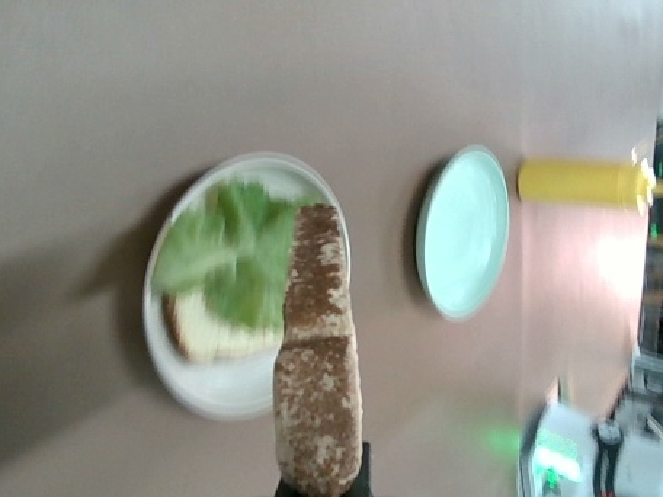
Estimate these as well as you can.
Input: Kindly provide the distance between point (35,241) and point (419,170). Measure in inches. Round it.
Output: Just about 16 in.
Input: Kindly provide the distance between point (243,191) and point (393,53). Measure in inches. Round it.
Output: Just about 10 in.
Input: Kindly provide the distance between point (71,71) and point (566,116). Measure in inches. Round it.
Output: Just about 32 in.
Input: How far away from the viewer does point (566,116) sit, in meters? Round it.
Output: About 0.93 m.
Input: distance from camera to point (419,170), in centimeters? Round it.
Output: Depth: 63 cm.
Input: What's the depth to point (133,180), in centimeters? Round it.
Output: It's roughly 38 cm from the lens.
